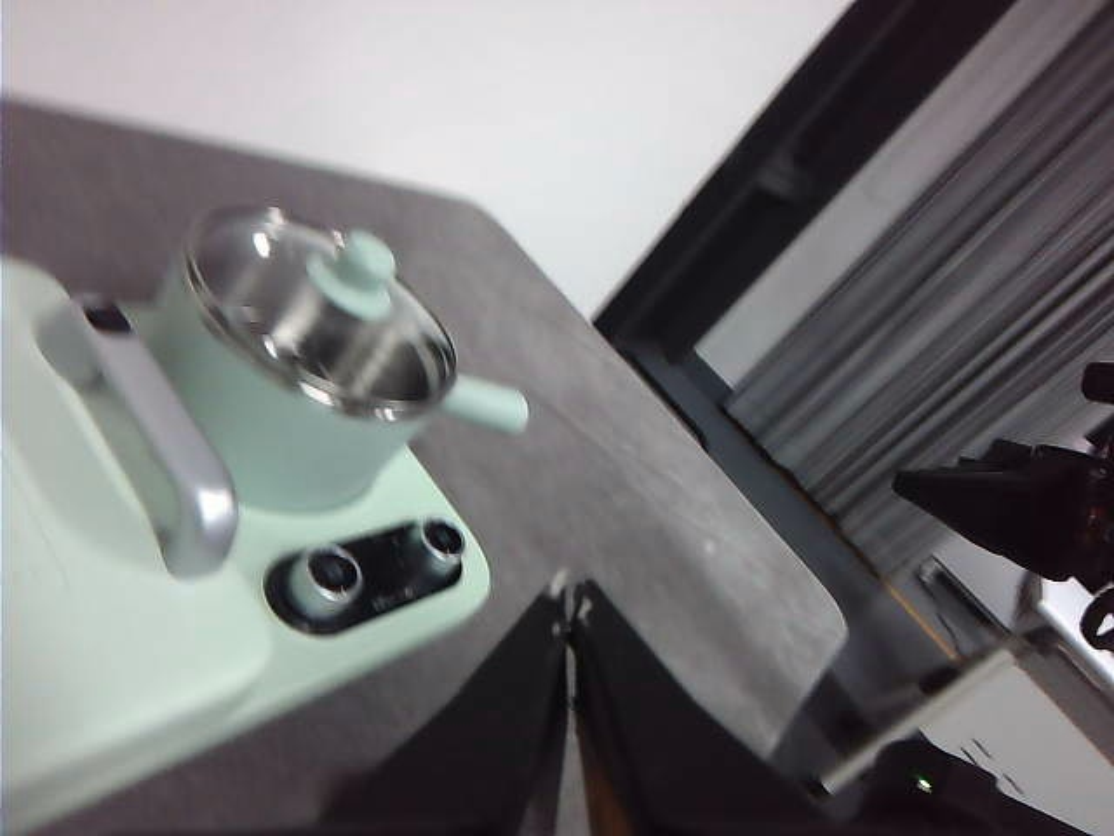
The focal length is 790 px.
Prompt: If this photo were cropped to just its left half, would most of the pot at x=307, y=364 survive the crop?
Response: yes

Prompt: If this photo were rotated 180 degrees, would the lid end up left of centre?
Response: no

